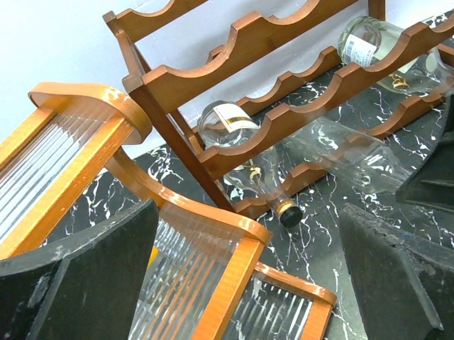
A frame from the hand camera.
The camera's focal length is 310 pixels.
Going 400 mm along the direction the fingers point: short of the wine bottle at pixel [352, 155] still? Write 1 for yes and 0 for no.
0
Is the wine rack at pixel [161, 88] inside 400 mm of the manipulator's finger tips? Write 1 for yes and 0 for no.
1
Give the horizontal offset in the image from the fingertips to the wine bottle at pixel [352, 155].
Right 131 mm.
